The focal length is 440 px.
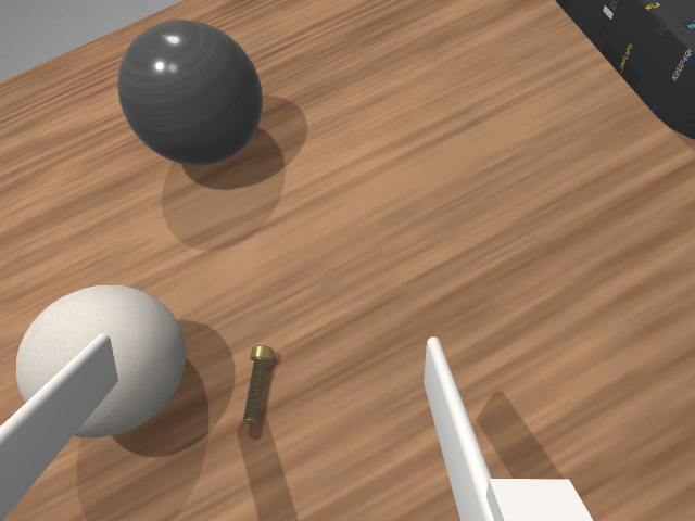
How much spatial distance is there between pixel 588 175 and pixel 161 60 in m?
0.20

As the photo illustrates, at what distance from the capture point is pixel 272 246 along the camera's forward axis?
218 millimetres

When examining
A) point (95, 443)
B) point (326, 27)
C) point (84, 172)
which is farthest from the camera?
point (326, 27)

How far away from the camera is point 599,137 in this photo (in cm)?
21.5

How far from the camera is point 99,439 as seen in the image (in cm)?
18.5

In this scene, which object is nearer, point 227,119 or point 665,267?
point 665,267

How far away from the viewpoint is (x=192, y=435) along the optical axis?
0.18m

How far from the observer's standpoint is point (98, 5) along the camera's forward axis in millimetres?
1933

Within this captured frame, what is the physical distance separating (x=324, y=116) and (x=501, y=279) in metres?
0.14

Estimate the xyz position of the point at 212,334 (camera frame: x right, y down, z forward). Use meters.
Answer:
(-0.061, 0.034, 0.200)

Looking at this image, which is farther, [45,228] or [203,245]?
[45,228]

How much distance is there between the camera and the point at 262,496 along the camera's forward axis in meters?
0.16

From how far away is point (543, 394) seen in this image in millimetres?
164

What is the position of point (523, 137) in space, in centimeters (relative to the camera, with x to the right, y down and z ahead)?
(8.9, -6.2, 22.4)

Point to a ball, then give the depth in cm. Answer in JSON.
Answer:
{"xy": [134, 345], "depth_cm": 15.2}

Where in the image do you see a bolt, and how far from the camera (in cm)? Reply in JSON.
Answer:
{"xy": [256, 381], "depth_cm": 17.9}

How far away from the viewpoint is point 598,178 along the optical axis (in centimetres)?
20.4

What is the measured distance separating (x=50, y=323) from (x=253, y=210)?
0.355ft
